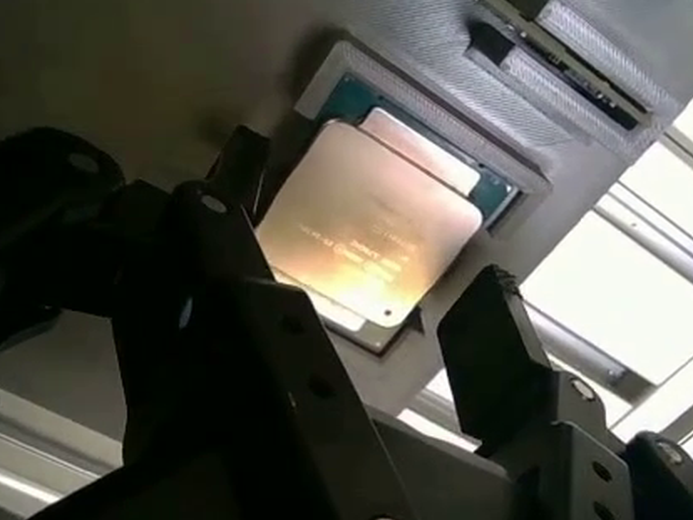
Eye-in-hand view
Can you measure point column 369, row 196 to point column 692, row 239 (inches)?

4 in

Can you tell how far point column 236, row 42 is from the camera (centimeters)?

14 cm

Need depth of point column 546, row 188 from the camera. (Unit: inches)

6 in

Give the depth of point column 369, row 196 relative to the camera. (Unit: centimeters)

14 cm

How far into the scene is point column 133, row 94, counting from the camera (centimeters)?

14 cm

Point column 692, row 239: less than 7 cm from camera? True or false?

false

